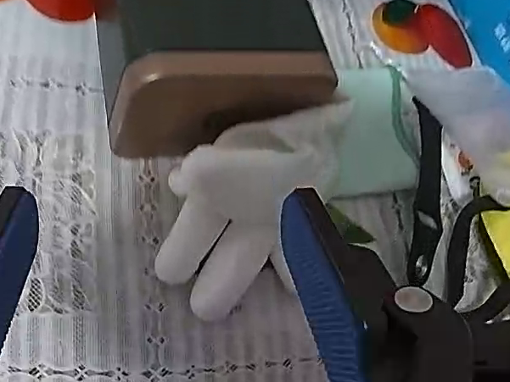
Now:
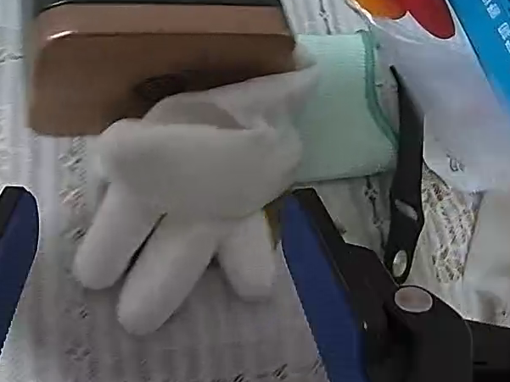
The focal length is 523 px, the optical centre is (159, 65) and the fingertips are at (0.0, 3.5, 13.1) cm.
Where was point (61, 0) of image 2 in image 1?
[149, 48]
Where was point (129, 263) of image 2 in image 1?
[200, 264]
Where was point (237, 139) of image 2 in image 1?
[290, 161]
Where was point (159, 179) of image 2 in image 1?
[226, 195]
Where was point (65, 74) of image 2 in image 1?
[150, 109]
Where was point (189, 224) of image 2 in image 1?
[249, 232]
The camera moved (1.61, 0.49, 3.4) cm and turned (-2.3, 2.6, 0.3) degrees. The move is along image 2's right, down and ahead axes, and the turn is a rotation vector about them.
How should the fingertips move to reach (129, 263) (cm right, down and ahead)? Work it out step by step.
Same point in image 1: (200, 264)
Lens distortion: significant, but it mostly cancels in the depth
Without the rotation = (200, 264) rotated by (2.3, -2.6, -0.3) degrees = (177, 240)
Shift in x = 177 - 129 = 48 px
Pixels from centre = 177 - 159 = 18 px
Depth = (focal length × move right - pixels from centre × move ahead) / shift = (523 × 1.61 - 18 × 3.4) / 48 = (842.03 - 61.2) / 48 = 780.83 / 48 = 16.3 cm
Right of the camera ≈ -1.0 cm
Down from the camera ≈ 6.5 cm
Offset = (right, down, depth) - fingertips = (-1.0, 6.5, 16.3) - (0.0, 3.5, 13.1) = (-1.0, 3.0, 3.2) cm
Between the fingers? no
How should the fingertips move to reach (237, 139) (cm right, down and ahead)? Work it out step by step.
Same point in image 1: (290, 161)
Lens distortion: too large to triangulate
Estimated depth ≈ 14.9 cm
Right of the camera = (x - centre x) × depth / focal length = (237 - 159) × 14.9 / 523 = 2.2 cm
Down from the camera = (y - centre y) × depth / focal length = (139 - 65) × 14.9 / 523 = 2.1 cm
Offset = (right, down, depth) - fingertips = (2.2, 2.1, 14.9) - (0.0, 3.5, 13.1) = (2.2, -1.4, 1.8) cm
Between the fingers? no
